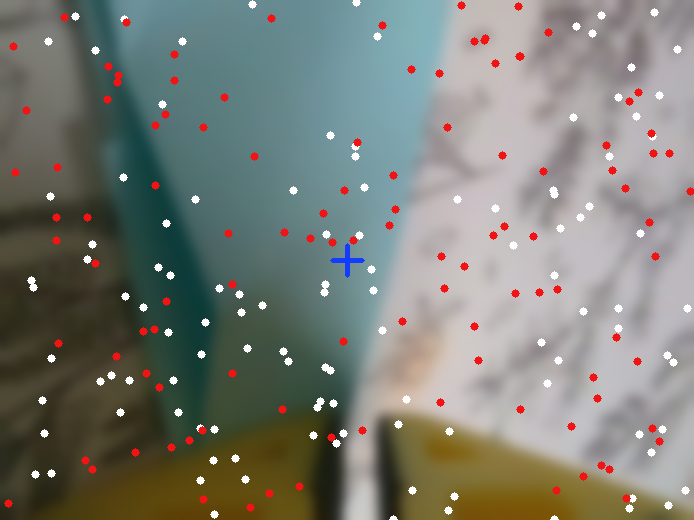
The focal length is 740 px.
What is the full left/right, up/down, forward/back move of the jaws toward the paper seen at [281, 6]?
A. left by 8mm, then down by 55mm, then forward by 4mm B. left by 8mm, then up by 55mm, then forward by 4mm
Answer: B.
